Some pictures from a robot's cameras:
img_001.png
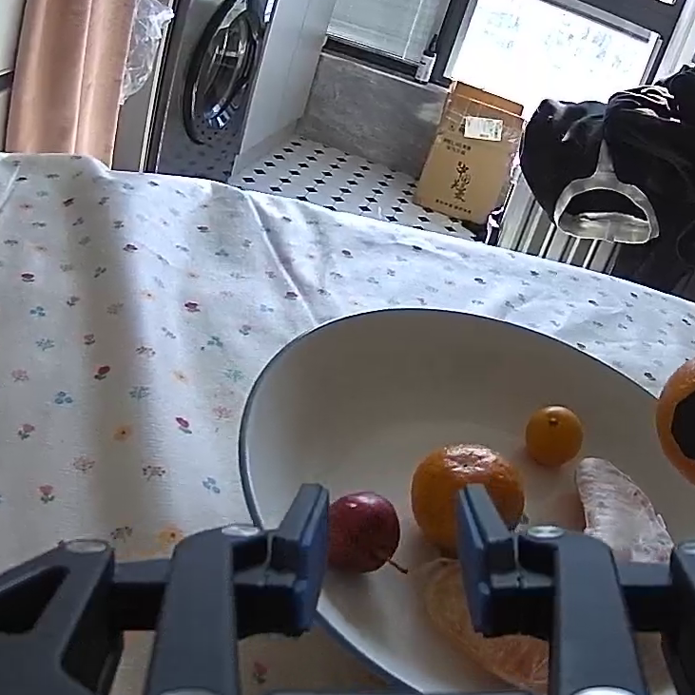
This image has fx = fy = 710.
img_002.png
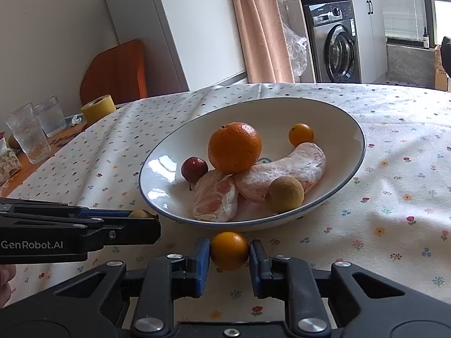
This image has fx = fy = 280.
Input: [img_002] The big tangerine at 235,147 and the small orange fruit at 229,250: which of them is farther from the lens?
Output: the big tangerine
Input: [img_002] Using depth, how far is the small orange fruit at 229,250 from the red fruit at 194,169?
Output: approx. 148 mm
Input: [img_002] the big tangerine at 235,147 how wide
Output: approx. 44 mm
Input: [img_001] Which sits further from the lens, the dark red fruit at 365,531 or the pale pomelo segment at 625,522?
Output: the pale pomelo segment
